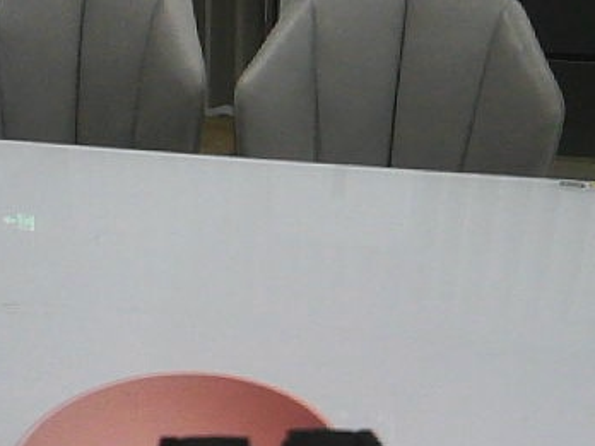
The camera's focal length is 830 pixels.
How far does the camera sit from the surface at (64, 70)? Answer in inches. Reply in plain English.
The surface at (64, 70) sits about 51.3 inches away.
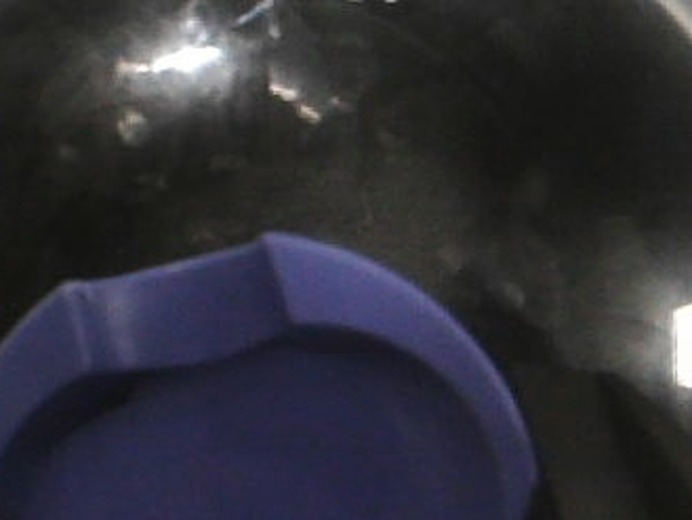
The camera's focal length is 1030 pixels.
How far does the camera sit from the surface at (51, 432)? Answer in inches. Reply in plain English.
The surface at (51, 432) sits about 3.9 inches away.
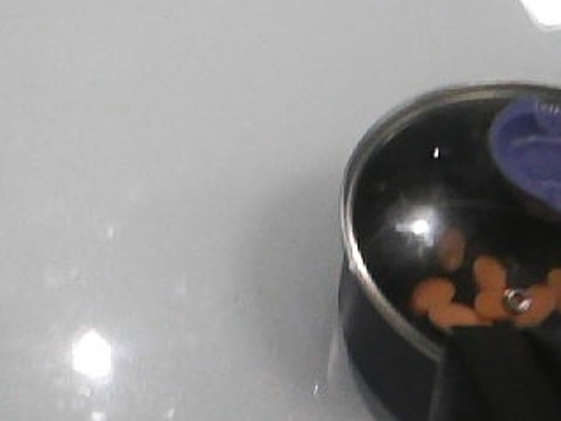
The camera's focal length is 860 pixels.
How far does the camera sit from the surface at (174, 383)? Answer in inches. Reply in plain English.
The surface at (174, 383) sits about 17.2 inches away.
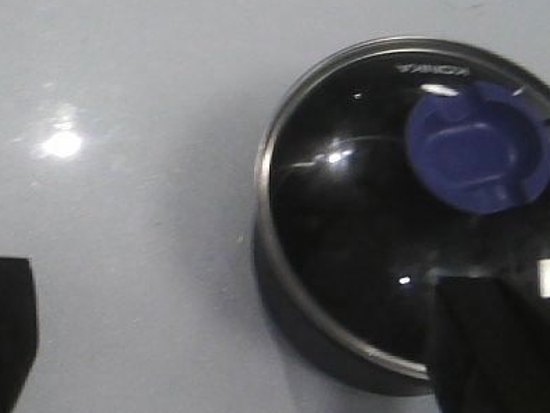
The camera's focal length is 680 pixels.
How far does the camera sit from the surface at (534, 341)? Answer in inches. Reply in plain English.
The surface at (534, 341) sits about 4.9 inches away.
